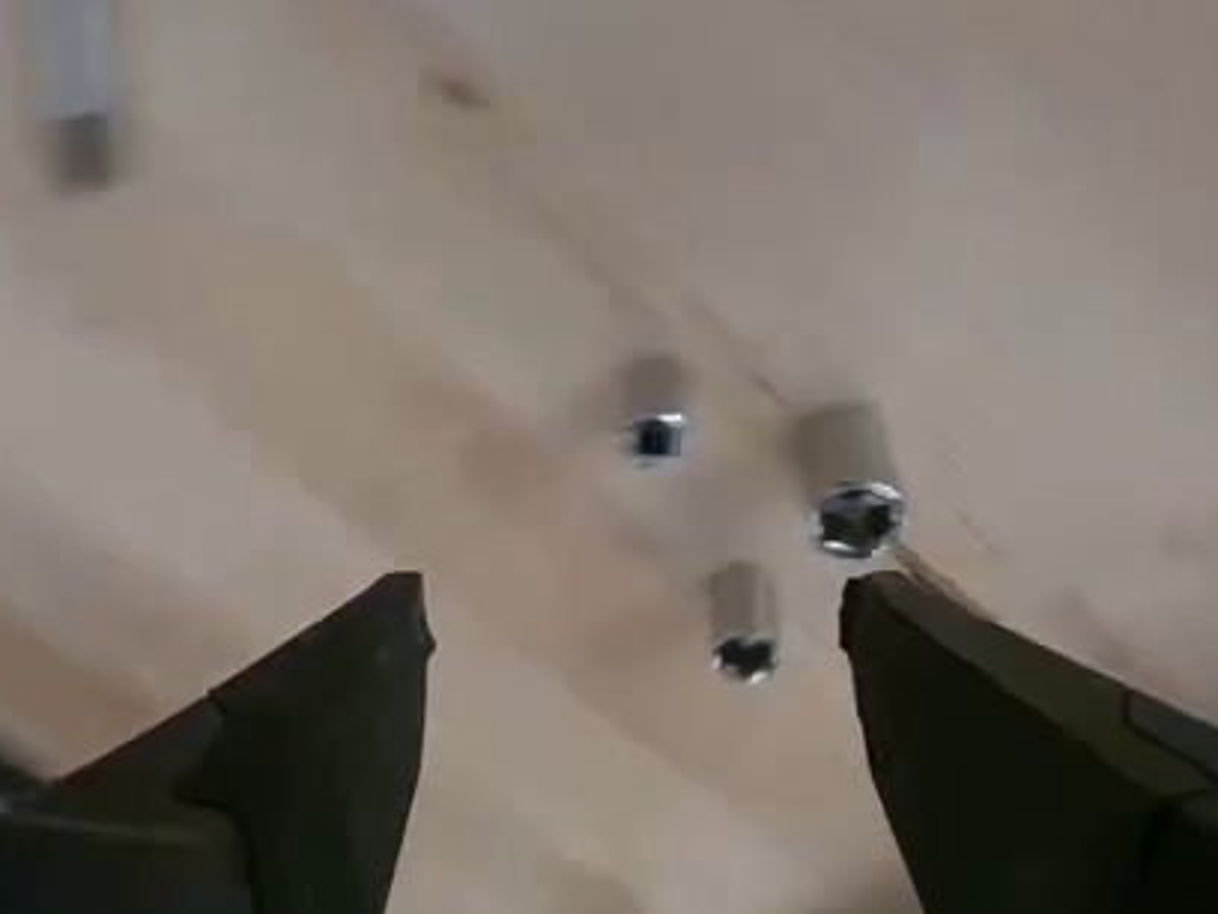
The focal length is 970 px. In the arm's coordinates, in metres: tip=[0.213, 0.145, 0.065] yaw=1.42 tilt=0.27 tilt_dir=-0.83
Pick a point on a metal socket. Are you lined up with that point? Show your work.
Metal socket: pixel (652, 377)
Going straight down, the gripper lands at: (691, 315)
Gap right in the picture ≈ -0.006 m
Gap up in the picture ≈ -0.013 m
Picture right, in the arm's axes = (cos(yaw), sin(yaw)) = (cos(1.42), sin(1.42)) = (0.150, 0.989)
Picture up, in the arm's axes = (-sin(yaw), cos(yaw)) = (-0.989, 0.150)
Move = gap right × picture right + gap up × picture up = -0.006 × (0.150, 0.989) + (-0.013) × (-0.989, 0.150) = (0.012, -0.008) m
Goal = tip + move = (0.213, 0.145) + (0.012, -0.008) = (0.225, 0.137) m
Distance to move = √(0.012² + (-0.008)²) = 0.014 m
Lined up (within 0.02 m)? 0.014 < 0.02, so yes
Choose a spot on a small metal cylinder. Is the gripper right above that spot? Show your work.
Small metal cylinder: pixel (852, 485)
Going straight down, the gripper lands at: (691, 315)
Gap right in the picture ≈ 0.029 m
Gap up in the picture ≈ -0.021 m
Picture right, in the arm's axes = (cos(yaw), sin(yaw)) = (cos(1.42), sin(1.42)) = (0.150, 0.989)
Picture up, in the arm's axes = (-sin(yaw), cos(yaw)) = (-0.989, 0.150)
Move = gap right × picture right + gap up × picture up = 0.029 × (0.150, 0.989) + (-0.021) × (-0.989, 0.150) = (0.025, 0.026) m
Goal = tip + move = (0.213, 0.145) + (0.025, 0.026) = (0.238, 0.171) m
Distance to move = √(0.025² + 0.026²) = 0.036 m
Lined up (within 0.02 m)? 0.036 ≥ 0.02, so no
